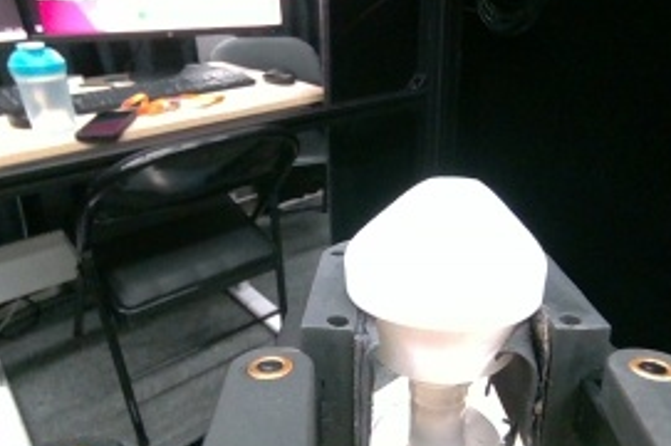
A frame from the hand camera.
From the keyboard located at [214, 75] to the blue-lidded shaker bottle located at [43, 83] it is 52 cm.
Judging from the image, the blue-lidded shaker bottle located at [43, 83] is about 15 cm long.
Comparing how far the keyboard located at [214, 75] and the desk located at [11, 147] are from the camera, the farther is the keyboard.
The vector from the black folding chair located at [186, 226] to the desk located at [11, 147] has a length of 42 cm.
